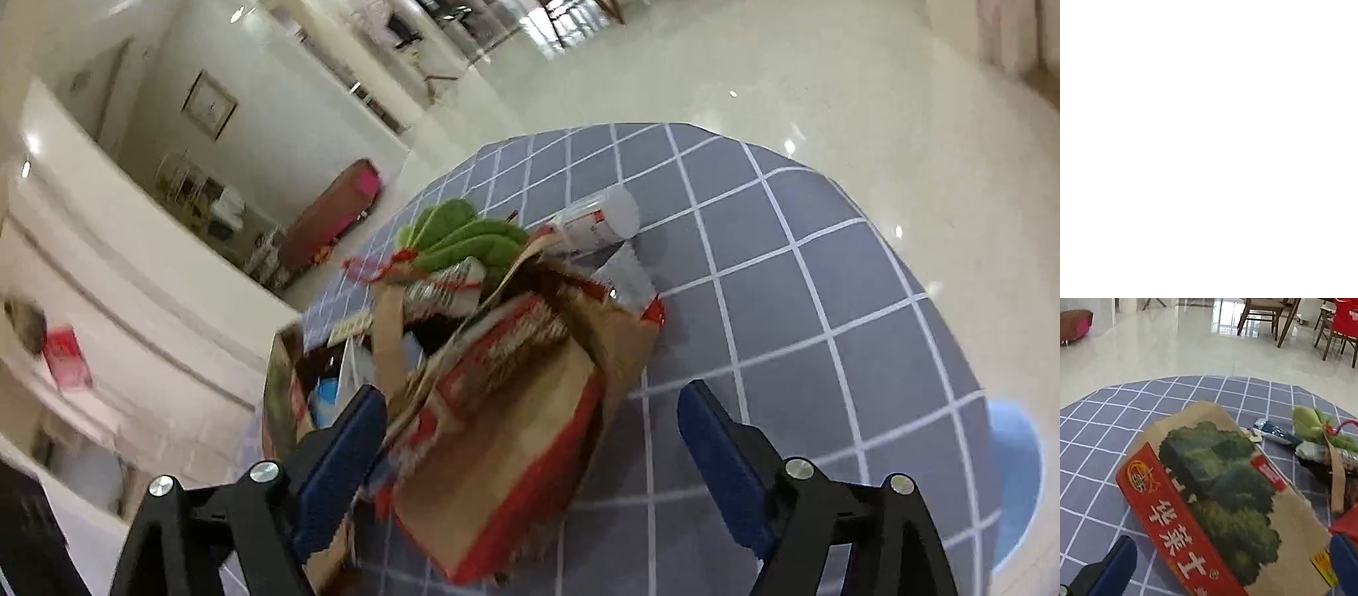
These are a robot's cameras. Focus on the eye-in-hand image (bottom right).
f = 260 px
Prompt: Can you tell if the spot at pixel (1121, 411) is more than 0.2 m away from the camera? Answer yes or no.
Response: yes

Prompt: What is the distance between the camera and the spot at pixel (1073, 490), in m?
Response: 0.237 m

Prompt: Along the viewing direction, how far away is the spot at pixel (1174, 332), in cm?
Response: 279.0 cm

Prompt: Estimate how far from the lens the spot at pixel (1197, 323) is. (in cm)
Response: 310.9 cm

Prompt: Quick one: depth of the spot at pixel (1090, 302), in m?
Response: 2.426 m

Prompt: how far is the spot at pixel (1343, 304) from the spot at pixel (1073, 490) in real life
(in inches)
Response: 107.8 in

